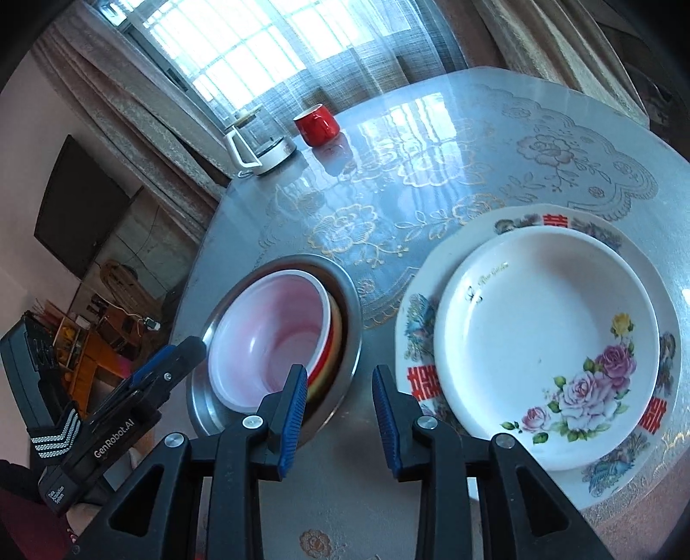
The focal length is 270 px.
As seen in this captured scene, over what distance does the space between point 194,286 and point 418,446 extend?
1.601 feet

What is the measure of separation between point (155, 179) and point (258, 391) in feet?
3.951

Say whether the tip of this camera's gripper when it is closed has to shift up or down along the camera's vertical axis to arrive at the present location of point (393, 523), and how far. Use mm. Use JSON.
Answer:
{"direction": "down", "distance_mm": 106}

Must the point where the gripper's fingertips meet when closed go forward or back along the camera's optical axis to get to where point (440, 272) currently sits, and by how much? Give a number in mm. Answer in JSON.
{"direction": "forward", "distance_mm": 38}

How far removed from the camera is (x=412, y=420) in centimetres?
8.0

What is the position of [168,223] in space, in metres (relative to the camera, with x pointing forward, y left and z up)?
(1.216, 0.956, 0.431)

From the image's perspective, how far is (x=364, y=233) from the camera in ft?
0.945

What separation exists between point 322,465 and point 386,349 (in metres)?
0.102

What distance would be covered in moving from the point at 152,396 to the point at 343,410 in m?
0.132

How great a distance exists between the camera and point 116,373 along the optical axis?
1797 millimetres

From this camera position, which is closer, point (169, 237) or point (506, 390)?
point (506, 390)

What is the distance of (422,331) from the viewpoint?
0.502 ft

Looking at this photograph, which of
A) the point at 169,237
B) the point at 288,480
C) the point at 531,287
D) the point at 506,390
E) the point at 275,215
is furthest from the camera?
the point at 169,237

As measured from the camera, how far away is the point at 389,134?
42.3 centimetres

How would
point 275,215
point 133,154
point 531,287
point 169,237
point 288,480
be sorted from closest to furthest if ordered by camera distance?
point 531,287
point 288,480
point 275,215
point 133,154
point 169,237

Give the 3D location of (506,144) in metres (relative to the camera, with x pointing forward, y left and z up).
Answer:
(0.260, -0.228, 0.212)

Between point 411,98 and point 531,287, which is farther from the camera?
point 411,98

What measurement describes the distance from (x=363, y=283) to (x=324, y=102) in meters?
1.035

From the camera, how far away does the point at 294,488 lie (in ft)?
0.539

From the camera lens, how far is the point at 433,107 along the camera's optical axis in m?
0.422

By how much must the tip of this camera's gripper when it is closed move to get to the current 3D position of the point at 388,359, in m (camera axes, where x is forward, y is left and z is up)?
(0.063, -0.036, -0.008)

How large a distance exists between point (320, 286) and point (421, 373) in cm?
8.9

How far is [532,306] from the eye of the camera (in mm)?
140

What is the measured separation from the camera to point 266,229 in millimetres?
415

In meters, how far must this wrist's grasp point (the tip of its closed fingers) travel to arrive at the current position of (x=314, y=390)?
0.029

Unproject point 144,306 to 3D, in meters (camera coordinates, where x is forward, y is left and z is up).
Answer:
(1.538, 1.408, -0.043)
